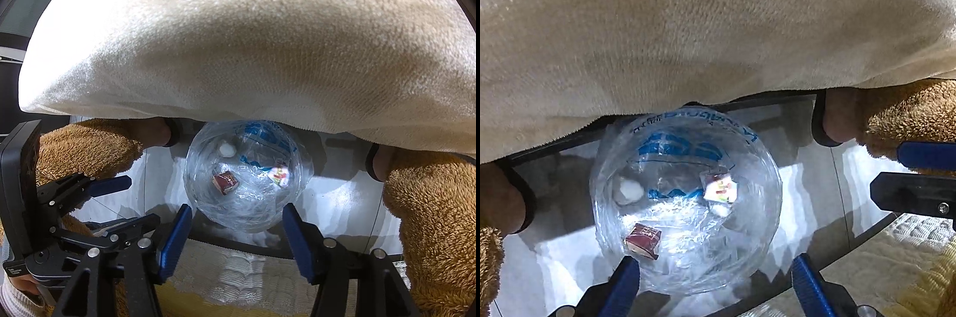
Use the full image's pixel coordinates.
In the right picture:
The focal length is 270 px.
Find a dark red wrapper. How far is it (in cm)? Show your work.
Pixel: (643, 241)
Endpoints: (627, 234), (658, 246)
Size in the image = sqrt((658 - 627)**2 + (246 - 234)**2) = 33 px
Physical size ~ 5.3 cm
Depth = focal length * physical size / size in the image = 270 * 5.3 / 33 = 43.4 cm
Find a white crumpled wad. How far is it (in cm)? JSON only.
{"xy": [628, 190], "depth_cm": 40.2}
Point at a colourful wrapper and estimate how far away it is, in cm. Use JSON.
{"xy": [721, 186], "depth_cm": 45.7}
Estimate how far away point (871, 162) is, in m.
0.64
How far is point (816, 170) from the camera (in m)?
0.57
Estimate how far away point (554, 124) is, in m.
0.13
